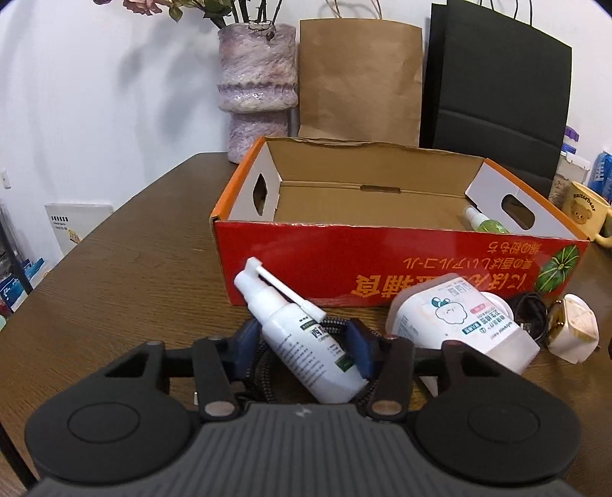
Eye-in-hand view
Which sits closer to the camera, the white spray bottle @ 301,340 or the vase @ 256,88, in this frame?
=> the white spray bottle
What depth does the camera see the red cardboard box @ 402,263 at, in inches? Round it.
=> 7 inches
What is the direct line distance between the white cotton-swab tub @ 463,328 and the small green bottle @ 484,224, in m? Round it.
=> 0.19 metres
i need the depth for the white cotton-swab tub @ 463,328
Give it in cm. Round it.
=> 13 centimetres
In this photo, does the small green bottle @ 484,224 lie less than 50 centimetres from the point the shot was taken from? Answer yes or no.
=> yes
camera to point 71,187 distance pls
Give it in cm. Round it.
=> 67 centimetres
